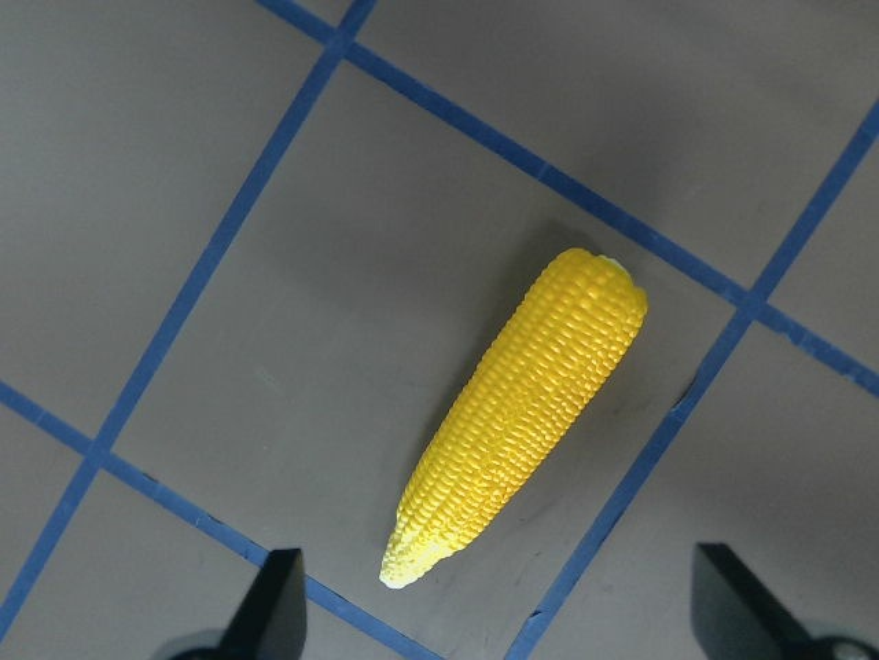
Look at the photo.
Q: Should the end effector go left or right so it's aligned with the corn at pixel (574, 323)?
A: Right.
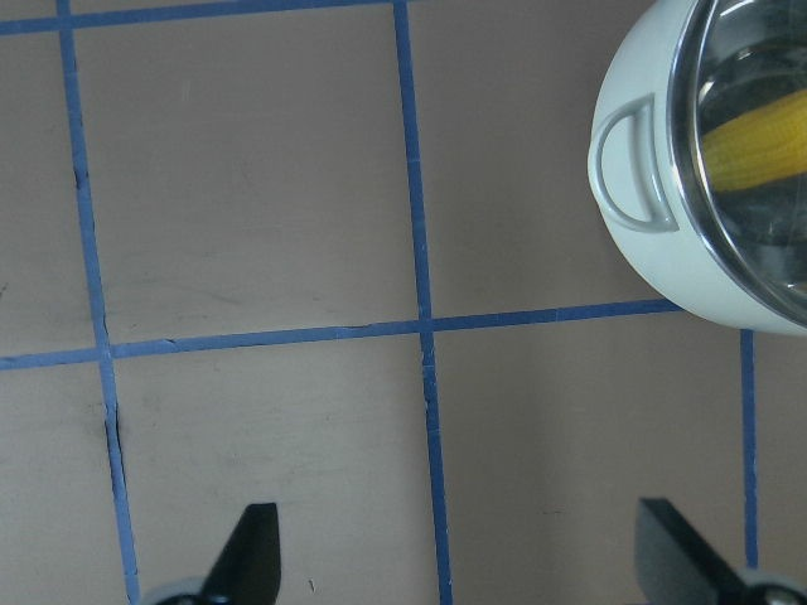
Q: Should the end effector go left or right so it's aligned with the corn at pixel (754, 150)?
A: Right.
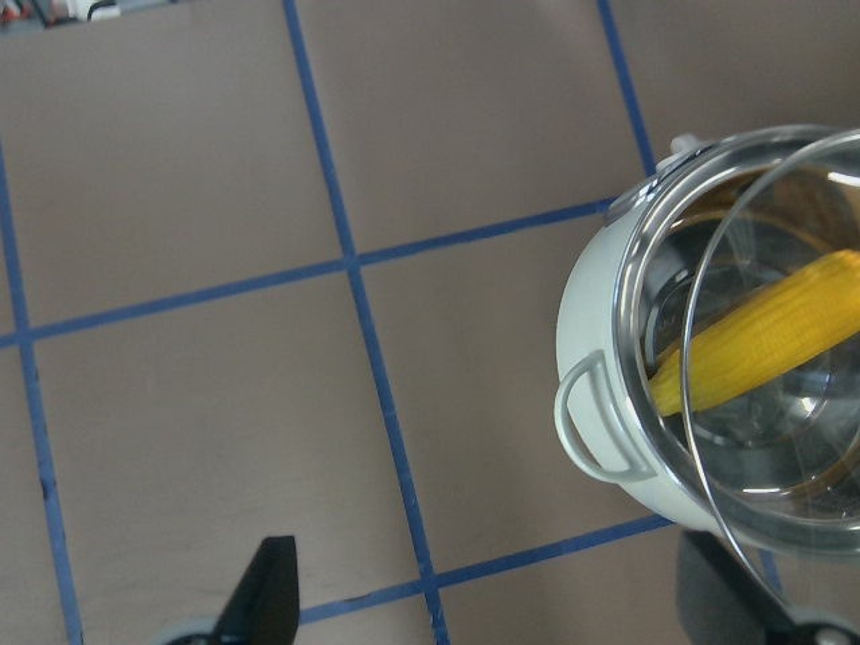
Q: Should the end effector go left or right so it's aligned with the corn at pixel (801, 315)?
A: Right.
